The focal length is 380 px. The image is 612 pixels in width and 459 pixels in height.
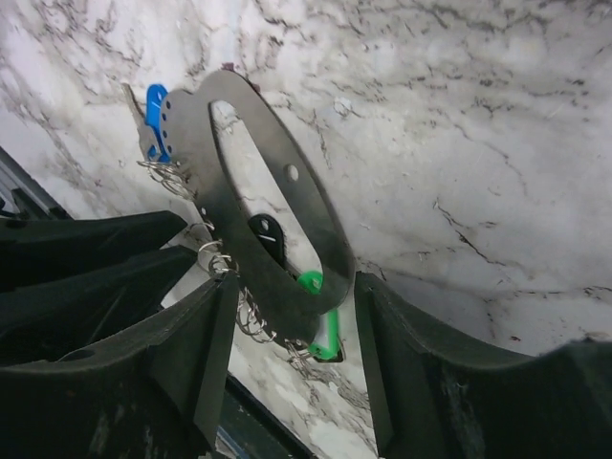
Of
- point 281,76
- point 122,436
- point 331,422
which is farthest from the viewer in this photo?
point 331,422

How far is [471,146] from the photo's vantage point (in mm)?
114

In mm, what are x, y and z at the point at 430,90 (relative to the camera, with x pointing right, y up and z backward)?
(38, 44, -115)

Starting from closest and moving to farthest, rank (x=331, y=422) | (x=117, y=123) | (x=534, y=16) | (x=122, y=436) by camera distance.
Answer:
(x=122, y=436)
(x=534, y=16)
(x=331, y=422)
(x=117, y=123)

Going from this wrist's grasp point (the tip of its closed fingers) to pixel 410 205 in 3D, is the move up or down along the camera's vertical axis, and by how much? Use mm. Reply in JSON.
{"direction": "up", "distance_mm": 29}

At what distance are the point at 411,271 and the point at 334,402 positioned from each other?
0.345ft

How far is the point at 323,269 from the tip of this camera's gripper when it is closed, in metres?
0.03

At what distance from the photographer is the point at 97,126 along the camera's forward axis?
270 mm

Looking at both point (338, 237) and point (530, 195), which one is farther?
point (338, 237)

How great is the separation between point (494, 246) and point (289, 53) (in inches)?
4.02

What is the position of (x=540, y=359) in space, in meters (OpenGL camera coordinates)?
(0.022, -0.012, -0.035)

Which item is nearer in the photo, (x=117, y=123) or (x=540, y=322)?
(x=540, y=322)

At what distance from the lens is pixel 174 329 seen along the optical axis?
0.09 meters

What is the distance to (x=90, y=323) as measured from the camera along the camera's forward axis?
0.637 ft

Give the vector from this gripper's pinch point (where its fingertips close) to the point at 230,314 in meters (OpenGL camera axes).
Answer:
(-0.022, -0.010, 0.014)

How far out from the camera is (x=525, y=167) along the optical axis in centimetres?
10.6

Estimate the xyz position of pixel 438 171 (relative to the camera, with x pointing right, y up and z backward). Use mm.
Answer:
(43, 20, -123)

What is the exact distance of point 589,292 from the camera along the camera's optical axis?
0.353 feet

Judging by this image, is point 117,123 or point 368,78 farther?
point 117,123

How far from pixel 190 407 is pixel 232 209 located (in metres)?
0.12

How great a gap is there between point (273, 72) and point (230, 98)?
30mm

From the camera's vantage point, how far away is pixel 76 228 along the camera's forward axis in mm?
198

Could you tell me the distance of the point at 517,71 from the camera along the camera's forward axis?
9.9 cm

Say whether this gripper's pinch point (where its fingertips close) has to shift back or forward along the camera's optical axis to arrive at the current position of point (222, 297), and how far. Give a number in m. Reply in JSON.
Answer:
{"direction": "back", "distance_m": 0.027}

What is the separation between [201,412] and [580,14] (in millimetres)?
136

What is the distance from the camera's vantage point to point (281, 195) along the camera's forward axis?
174 millimetres

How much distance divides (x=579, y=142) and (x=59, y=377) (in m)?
0.12
